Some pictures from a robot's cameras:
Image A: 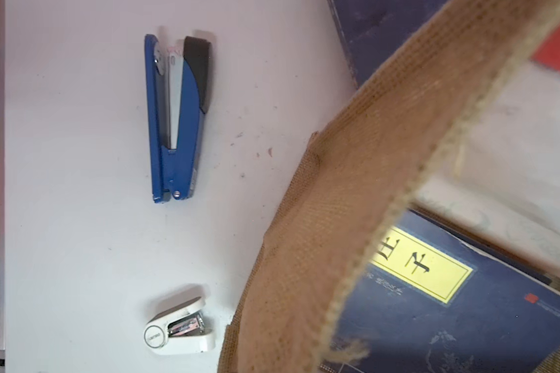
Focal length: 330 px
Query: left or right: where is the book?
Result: Right
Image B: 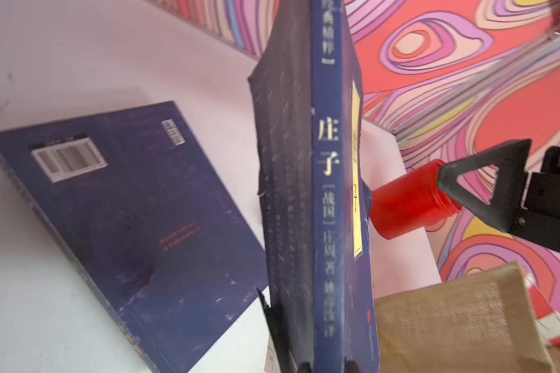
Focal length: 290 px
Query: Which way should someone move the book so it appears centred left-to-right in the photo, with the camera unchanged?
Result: Right
